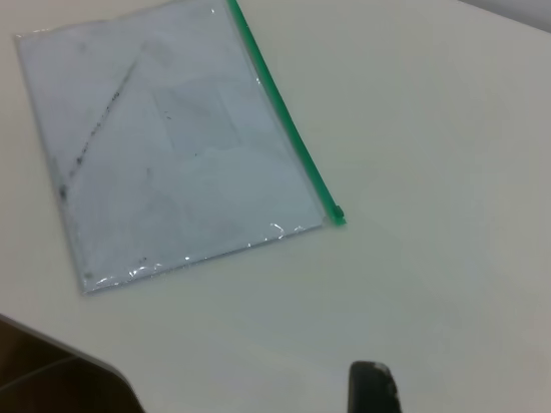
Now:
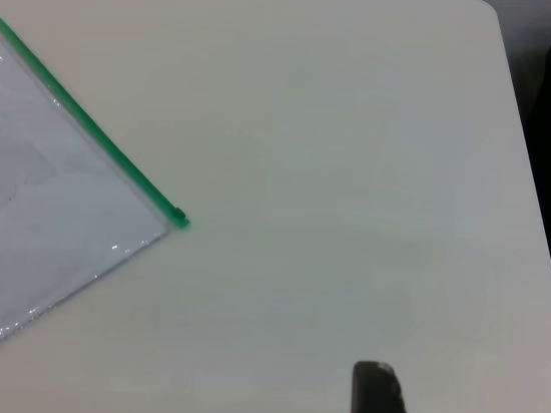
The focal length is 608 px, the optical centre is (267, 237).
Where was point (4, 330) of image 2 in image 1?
[159, 266]
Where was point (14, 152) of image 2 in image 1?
[210, 115]
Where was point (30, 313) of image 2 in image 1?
[185, 259]
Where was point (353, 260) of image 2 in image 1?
[497, 309]
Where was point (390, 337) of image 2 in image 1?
[514, 398]
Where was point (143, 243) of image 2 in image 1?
[298, 229]
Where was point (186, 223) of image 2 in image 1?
[343, 222]
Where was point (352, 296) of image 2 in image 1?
[486, 344]
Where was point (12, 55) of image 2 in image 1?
[232, 30]
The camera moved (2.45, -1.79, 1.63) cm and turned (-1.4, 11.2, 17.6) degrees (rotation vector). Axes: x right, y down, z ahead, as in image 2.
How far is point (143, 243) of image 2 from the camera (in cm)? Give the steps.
Same point in image 1: (298, 229)
Lens distortion: small
With the camera's turn undone = (298, 229) rotated by (1.4, -11.2, -17.6) degrees = (174, 223)
Disparity in x = 174 − 143 = 31 px
Pixels from centre = 174 − 267 = -93 px
Depth = (focal length × move right − pixels from centre × move ahead) ÷ disparity = (608 × 2.45 − (-93) × 1.63) ÷ 31 = (1489.6 − (-151.59)) ÷ 31 = 1641.19 ÷ 31 = 52.9 cm
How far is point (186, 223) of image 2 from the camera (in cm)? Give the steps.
Same point in image 1: (343, 222)
Lens distortion: small
With the camera's turn undone = (343, 222) rotated by (1.4, -11.2, -17.6) degrees = (215, 203)
Disparity in x = 215 − 186 = 29 px
Pixels from centre = 215 − 267 = -52 px
Depth = (focal length × move right − pixels from centre × move ahead) ÷ disparity = (608 × 2.45 − (-52) × 1.63) ÷ 29 = (1489.6 − (-84.76)) ÷ 29 = 1574.36 ÷ 29 = 54.3 cm
